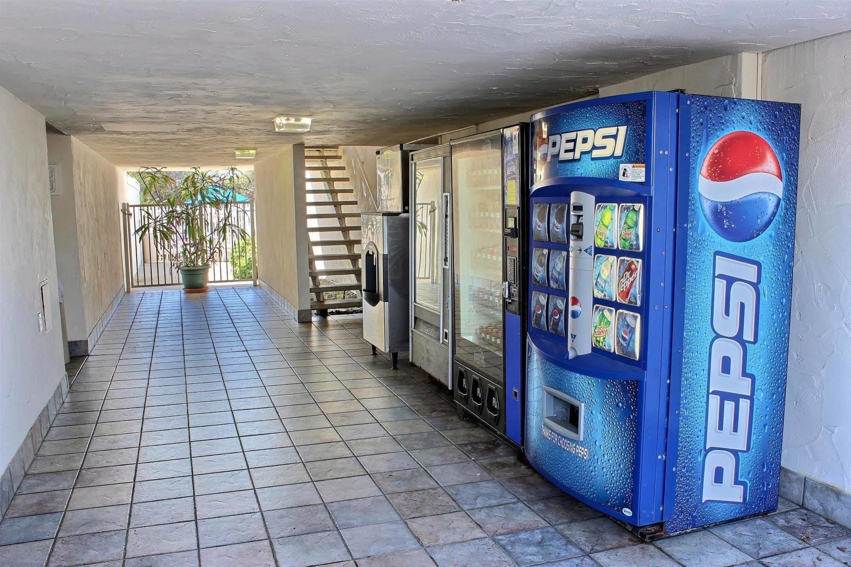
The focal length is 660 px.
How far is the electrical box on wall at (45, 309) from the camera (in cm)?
450.8
